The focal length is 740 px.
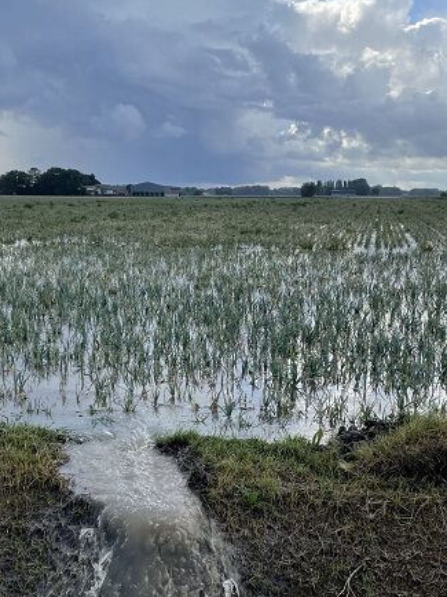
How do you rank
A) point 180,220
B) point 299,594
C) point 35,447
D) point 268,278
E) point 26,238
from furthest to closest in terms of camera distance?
point 180,220
point 26,238
point 268,278
point 35,447
point 299,594

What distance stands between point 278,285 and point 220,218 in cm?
2200

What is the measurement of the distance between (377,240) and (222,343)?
15246 millimetres

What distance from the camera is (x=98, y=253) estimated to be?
18.9m

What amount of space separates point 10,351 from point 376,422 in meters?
4.83

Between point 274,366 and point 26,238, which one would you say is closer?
point 274,366

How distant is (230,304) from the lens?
11.5m

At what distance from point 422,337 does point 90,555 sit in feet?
19.5

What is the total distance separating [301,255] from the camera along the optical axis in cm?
1939

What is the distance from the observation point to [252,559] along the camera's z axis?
492cm

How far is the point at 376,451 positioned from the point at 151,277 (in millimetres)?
9480

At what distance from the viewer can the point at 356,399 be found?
25.7 feet

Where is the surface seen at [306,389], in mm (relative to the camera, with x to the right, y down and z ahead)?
(903, 1006, 8076)

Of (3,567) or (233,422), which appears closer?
(3,567)

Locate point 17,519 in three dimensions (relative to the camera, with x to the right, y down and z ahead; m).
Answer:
(-1.51, 1.62, 5.27)

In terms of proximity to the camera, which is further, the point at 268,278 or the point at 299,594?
the point at 268,278

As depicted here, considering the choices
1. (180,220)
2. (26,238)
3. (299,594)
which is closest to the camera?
(299,594)

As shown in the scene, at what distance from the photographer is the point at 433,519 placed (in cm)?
515

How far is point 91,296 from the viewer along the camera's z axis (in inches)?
487

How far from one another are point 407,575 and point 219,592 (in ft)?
4.04

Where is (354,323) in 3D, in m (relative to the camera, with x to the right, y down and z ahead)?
(1.86, 0.37, 10.60)

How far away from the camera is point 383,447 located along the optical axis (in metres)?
5.89

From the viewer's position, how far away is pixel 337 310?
35.8 ft
